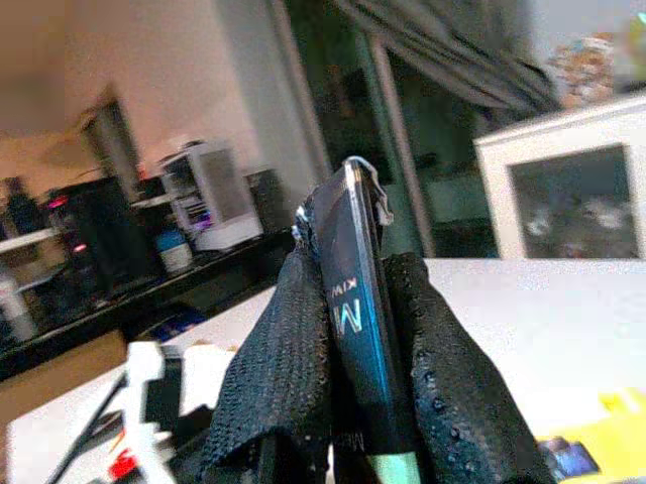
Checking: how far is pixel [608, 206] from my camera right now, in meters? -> 0.956 m.
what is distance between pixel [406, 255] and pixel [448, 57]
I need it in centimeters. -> 139.3 cm.
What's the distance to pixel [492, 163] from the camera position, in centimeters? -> 101.2 cm.
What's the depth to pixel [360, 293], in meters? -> 0.065 m.
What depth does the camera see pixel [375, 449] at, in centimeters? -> 6.1 cm.
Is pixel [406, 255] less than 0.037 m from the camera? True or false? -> False.
